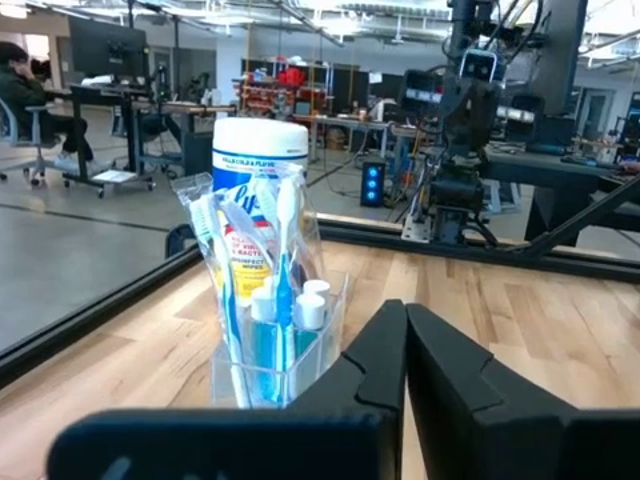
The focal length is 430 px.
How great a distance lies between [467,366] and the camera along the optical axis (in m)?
0.069

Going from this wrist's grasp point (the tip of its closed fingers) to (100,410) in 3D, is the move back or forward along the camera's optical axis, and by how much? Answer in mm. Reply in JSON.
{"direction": "forward", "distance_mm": 229}

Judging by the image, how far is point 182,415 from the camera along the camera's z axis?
37 mm

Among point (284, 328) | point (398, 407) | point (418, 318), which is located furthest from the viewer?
point (284, 328)

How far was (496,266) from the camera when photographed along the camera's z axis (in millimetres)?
686

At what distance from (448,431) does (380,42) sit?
4610mm

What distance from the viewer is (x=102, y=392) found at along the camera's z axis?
1.134 ft

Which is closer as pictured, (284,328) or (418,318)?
(418,318)

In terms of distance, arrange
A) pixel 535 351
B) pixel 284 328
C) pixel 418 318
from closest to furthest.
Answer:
1. pixel 418 318
2. pixel 284 328
3. pixel 535 351

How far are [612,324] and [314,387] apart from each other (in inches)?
23.41

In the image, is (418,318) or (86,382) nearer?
(418,318)

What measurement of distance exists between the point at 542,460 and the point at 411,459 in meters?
0.296

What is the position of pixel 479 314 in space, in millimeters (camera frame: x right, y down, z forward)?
(198, 92, 519)

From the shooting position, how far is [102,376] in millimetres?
364

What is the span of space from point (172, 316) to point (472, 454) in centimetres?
43.9

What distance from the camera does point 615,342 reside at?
0.471 m

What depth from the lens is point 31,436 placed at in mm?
304

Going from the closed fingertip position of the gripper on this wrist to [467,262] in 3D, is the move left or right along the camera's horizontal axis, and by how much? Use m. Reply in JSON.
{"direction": "right", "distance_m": 0.220}

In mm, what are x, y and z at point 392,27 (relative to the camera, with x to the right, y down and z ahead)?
(706, -2051, 4121)

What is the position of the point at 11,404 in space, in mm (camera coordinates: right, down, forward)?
(-220, 118, 331)

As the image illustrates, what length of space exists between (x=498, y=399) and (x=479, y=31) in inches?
25.82

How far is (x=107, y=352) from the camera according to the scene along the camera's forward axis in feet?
1.290

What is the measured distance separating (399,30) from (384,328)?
4.562 metres

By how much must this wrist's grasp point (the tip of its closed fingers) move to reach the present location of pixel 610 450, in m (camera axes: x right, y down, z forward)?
(0.003, -0.003, -0.074)

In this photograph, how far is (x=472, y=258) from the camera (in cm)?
70.0

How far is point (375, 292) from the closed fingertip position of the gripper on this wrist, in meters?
0.451
